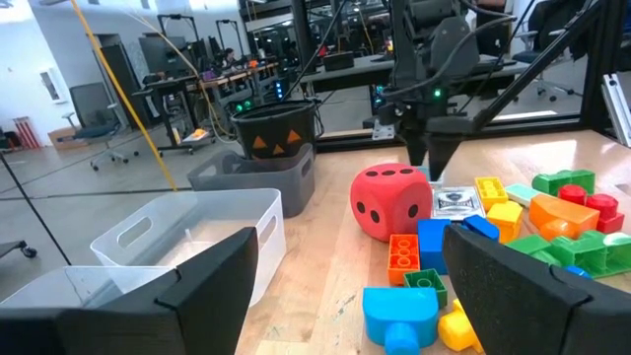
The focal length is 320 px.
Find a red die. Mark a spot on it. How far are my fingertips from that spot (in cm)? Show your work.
Where the fingertips would meet: at (347, 236), depth: about 11.0 cm
Red die: at (390, 190), depth: about 36.7 cm
Ahead = object depth - fingertip depth = 36.7 - 11.0 = 25.7 cm
Right of the fingertips: about 7.3 cm
Down from the fingertips: about -0.8 cm
Total distance = sqrt(ahead^2 + right^2 + down^2) = sqrt(25.7^2 + 7.3^2 + (-0.8)^2) = 26.7 cm
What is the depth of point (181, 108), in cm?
435.9
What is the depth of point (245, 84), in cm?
503.5
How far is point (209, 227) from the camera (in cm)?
48.4
